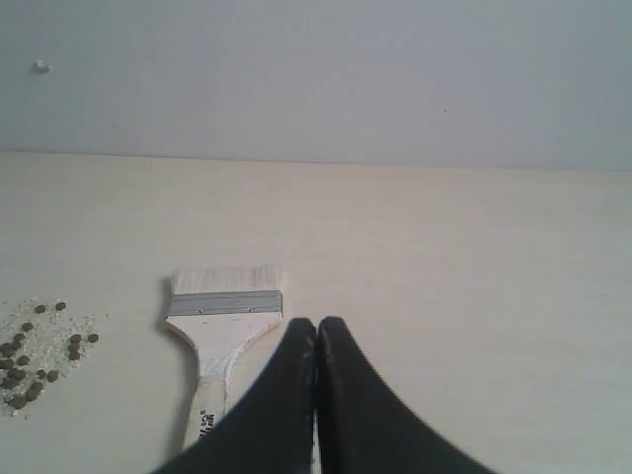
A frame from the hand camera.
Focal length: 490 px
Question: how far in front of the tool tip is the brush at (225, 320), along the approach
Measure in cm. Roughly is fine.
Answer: About 25 centimetres.

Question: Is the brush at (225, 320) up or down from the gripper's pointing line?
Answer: Down.

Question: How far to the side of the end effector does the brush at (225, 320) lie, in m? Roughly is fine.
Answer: 0.07 metres left.

